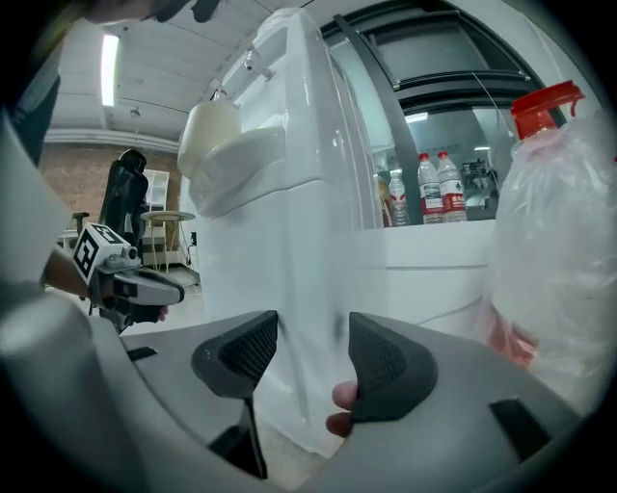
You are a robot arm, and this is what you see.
Say the depth of the spot at (424, 162). Round it.

Roughly 34 cm.

Say the depth of the spot at (203, 214). Round it.

Roughly 16 cm.

Say the depth of the spot at (248, 242). Round it.

Roughly 12 cm.

Say the depth of the spot at (307, 175). Round it.

Roughly 9 cm.

